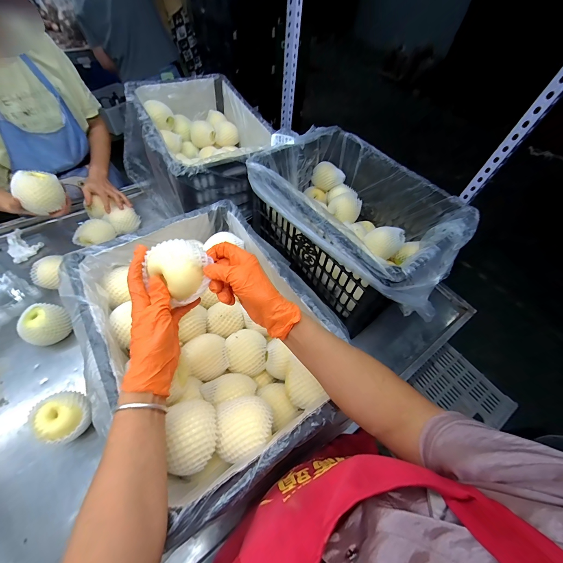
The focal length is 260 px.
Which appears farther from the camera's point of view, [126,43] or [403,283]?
[126,43]

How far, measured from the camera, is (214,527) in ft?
1.556

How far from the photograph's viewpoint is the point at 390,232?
0.669 metres

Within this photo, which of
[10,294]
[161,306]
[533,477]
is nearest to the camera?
[533,477]

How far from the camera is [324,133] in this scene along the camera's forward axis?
0.726 metres

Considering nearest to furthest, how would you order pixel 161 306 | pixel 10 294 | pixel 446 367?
pixel 161 306
pixel 10 294
pixel 446 367

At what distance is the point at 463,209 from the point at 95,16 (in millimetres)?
1851

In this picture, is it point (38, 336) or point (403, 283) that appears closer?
point (403, 283)

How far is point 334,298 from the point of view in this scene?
675 millimetres

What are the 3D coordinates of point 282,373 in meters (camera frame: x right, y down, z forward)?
(0.001, 0.181, 0.504)

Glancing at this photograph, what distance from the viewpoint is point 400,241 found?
657mm

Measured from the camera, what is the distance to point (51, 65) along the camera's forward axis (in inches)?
27.43

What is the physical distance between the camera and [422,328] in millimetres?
729

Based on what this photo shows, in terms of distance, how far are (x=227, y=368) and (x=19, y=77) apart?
89.2cm

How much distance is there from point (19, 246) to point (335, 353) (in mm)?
981

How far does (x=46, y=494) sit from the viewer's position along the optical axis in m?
0.485

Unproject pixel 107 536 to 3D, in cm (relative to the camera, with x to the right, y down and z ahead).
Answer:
(-16.1, 23.5, 23.7)

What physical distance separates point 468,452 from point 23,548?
72.3 centimetres

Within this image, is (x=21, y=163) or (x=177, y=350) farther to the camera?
(x=21, y=163)

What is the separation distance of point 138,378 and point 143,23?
5.921 ft

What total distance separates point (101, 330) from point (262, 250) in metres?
0.302

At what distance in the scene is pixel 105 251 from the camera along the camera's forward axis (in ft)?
1.611

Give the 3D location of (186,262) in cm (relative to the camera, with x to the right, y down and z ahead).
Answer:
(-13.3, -2.6, 35.9)
